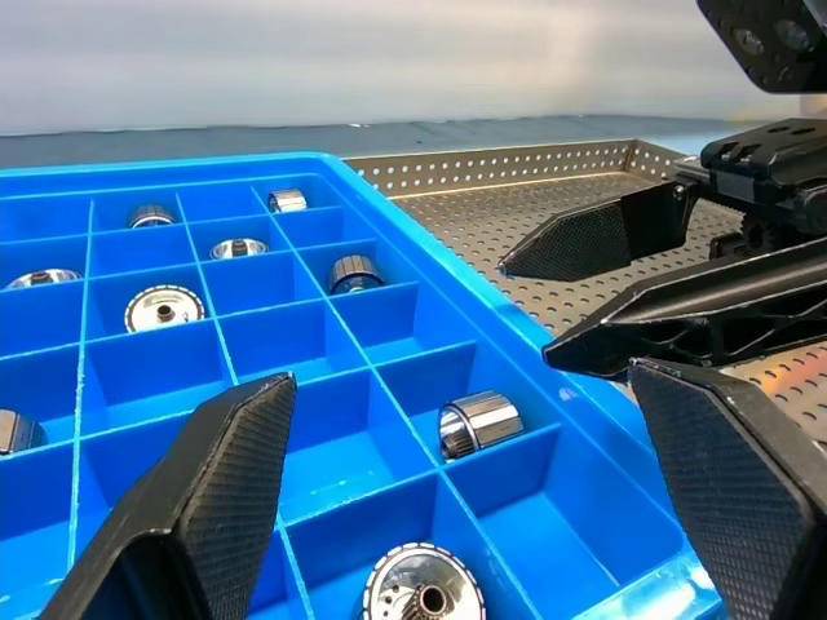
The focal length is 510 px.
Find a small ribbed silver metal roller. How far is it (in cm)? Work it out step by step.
Location: (354, 271)
Edge pixels: (329, 277), (376, 269)
Span in the image = sqrt((376 - 329)^2 + (277 - 269)^2) = 48 px
Actual span ≈ 2.7 cm
Depth = focal length * actual span / span in the image = 510 * 2.7 / 48 = 28.7 cm
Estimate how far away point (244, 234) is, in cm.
31.2
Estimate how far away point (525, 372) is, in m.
0.203
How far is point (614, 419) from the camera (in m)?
0.166
